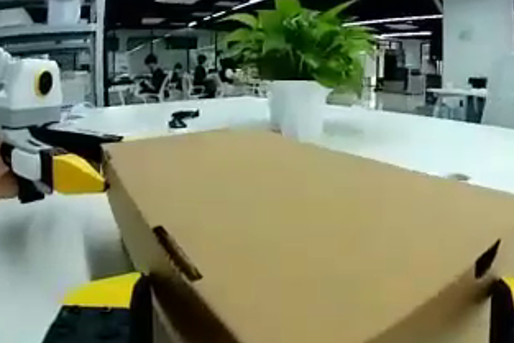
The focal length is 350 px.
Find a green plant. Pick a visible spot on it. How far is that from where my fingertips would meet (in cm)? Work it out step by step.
Where the fingertips would meet: pixel (335, 267), depth ≈ 12.8 cm
Green plant: pixel (289, 41), depth ≈ 76.4 cm
Forward = object depth − fingertip depth = 76.4 − 12.8 = 63.6 cm
Right of the fingertips ≈ -5.0 cm
Down from the fingertips ≈ -24.7 cm
Distance = √(forward² + right² + down²) = √(63.6² + (-5.0)² + (-24.7)²) = 68.4 cm
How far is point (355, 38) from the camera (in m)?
0.79
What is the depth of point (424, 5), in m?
4.95
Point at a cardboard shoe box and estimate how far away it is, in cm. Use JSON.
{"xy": [322, 276], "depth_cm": 9.0}
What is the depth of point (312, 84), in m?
0.80
